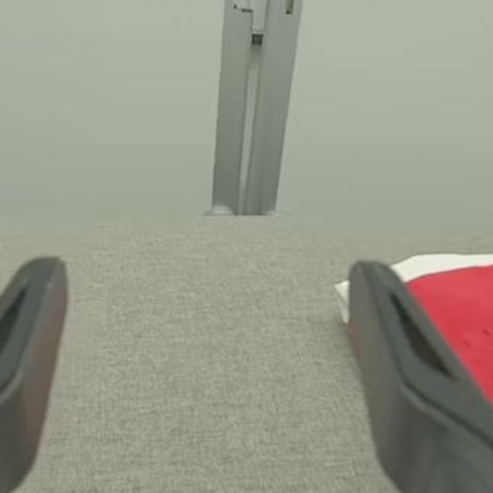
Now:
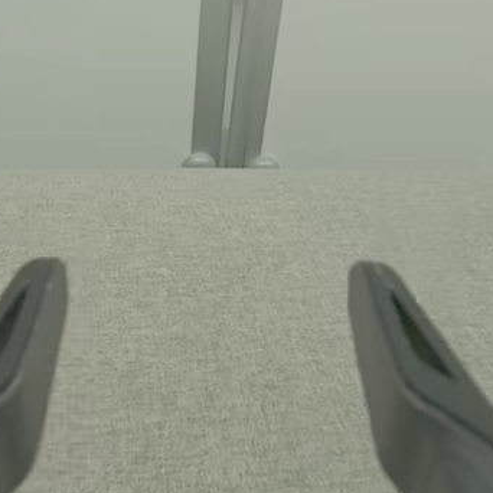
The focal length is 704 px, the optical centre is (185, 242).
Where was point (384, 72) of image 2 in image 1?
[386, 132]
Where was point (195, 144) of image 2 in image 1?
[215, 199]
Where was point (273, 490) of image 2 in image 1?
[282, 456]
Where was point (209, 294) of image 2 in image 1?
[230, 313]
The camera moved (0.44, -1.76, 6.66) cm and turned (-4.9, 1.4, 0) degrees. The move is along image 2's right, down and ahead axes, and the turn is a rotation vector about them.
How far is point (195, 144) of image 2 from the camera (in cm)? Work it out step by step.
In image 1: (215, 199)
Lens distortion: small
With the camera's turn undone = (215, 199) rotated by (4.9, -1.4, 0) degrees = (198, 138)
Parallax in y = 138 − 144 = -6 px, too small to triangulate
Estimated depth ≈ 76.8 cm
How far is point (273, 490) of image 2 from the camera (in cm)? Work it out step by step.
In image 1: (282, 456)
Lens distortion: small
With the camera's turn undone = (282, 456) rotated by (4.9, -1.4, 0) degrees = (263, 391)
Parallax in y = 391 − 490 = -99 px
Pixels from centre = 391 − 242 = 149 px
Depth = (focal length × move down − pixels from centre × move ahead) / parallax = (704 × (-1.76) − 149 × 6.66) / (-99) = (-1239.04 − 992.34) / (-99) = -2231.38 / (-99) = 22.5 cm
